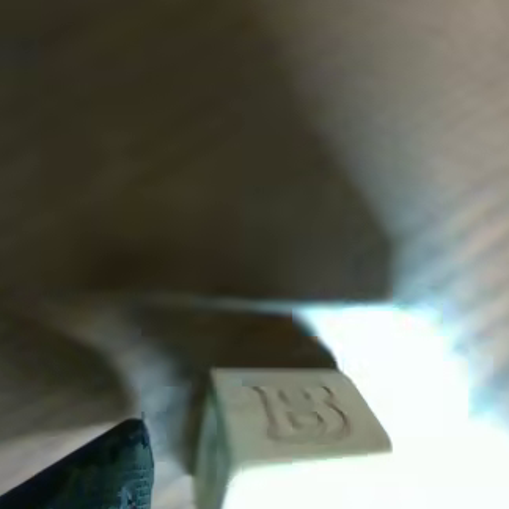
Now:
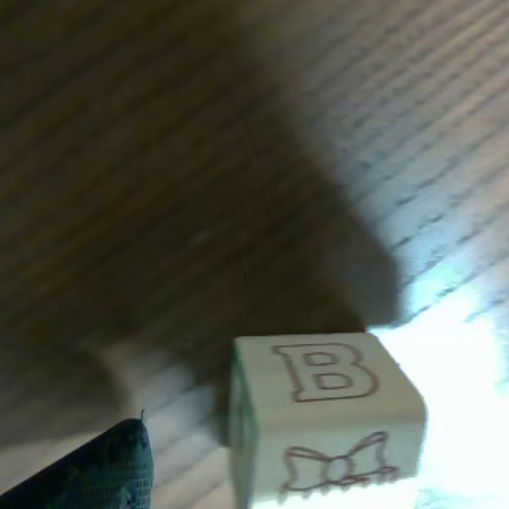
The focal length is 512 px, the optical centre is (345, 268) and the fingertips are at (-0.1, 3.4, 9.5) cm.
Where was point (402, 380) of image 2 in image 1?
[372, 421]
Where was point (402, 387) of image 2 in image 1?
[371, 427]
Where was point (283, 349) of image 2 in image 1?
[259, 385]
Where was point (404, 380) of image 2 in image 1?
[373, 421]
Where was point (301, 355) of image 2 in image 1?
[277, 392]
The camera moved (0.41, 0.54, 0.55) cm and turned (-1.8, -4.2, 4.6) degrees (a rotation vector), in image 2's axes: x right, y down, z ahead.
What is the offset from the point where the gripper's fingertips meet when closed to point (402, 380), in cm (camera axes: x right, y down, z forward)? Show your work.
Match in image 1: (372, 421)
Lens distortion: small
Corrected for the turn = (372, 421) rotated by (1.8, 4.2, -4.6) degrees = (421, 401)
Shift in y = 401 - 380 = 21 px
Pixels from centre = 401 - 268 = 133 px
Depth = (focal length · move down - pixels from centre · move ahead) / shift = (512 · 0.54 - 133 · 0.55) / 21 = (276.48 - 73.15) / 21 = 203.33 / 21 = 9.7 cm
Right of the camera = (x - centre x) · depth / focal length = (402 - 345) · 9.7 / 512 = 1.1 cm
Down from the camera = (y - centre y) · depth / focal length = (380 - 268) · 9.7 / 512 = 2.1 cm
From the fingertips = (right, down, depth) - fingertips = (1.1, 2.1, 9.7) - (-0.1, 3.4, 9.5) = (1.2, -1.3, 0.2) cm
Between the fingers? maybe
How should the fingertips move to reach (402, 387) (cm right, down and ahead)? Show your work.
Match in image 1: (371, 427)
Lens distortion: small
Corrected for the turn = (371, 427) rotated by (1.8, 4.2, -4.6) degrees = (420, 407)
Shift in y = 407 - 387 = 20 px
Pixels from centre = 407 - 268 = 139 px
Depth = (focal length · move down - pixels from centre · move ahead) / shift = (512 · 0.54 - 139 · 0.55) / 20 = (276.48 - 76.45) / 20 = 200.03 / 20 = 10.0 cm
Right of the camera = (x - centre x) · depth / focal length = (402 - 345) · 10.0 / 512 = 1.1 cm
Down from the camera = (y - centre y) · depth / focal length = (387 - 268) · 10.0 / 512 = 2.3 cm
From the fingertips = (right, down, depth) - fingertips = (1.1, 2.3, 10.0) - (-0.1, 3.4, 9.5) = (1.2, -1.1, 0.5) cm
Between the fingers? maybe
